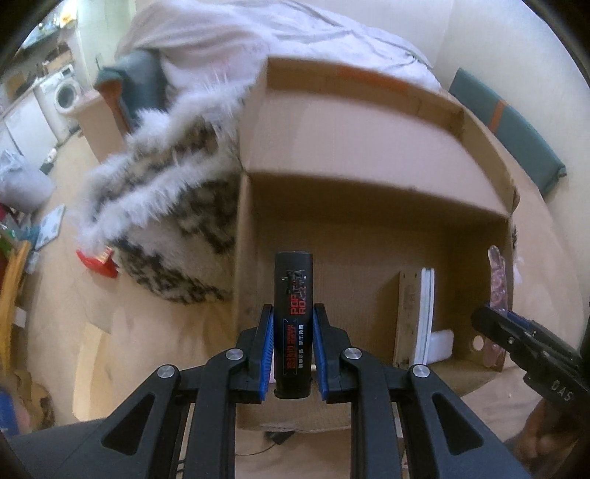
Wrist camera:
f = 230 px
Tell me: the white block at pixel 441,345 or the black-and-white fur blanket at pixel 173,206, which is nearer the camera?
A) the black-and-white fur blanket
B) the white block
A
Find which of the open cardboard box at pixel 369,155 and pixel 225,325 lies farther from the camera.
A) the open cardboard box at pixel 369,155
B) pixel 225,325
B
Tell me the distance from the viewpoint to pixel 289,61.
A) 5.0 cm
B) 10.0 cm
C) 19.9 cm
C
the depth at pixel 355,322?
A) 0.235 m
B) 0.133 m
A
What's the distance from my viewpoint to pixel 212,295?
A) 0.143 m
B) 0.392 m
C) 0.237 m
C
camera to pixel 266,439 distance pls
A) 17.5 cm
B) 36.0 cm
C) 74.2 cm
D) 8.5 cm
A
